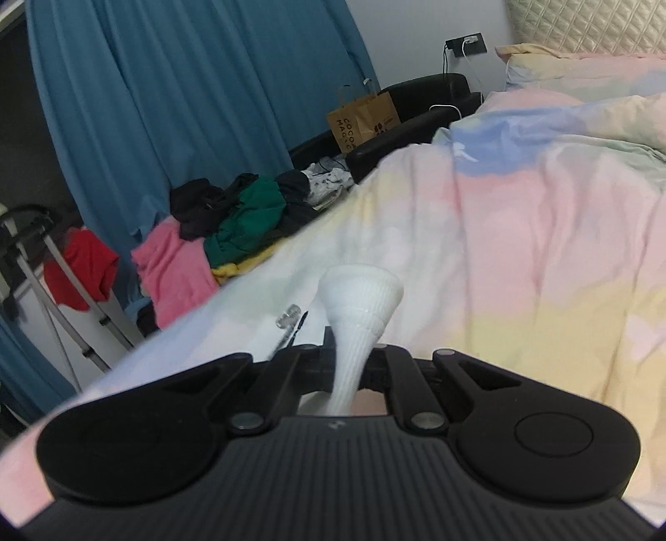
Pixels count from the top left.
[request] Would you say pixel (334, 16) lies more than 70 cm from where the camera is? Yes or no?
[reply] Yes
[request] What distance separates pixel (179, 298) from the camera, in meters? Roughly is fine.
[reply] 0.93 m
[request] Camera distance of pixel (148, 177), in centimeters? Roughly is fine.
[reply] 119 cm
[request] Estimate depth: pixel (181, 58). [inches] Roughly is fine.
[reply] 43 in
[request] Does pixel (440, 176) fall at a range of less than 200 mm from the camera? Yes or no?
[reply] No
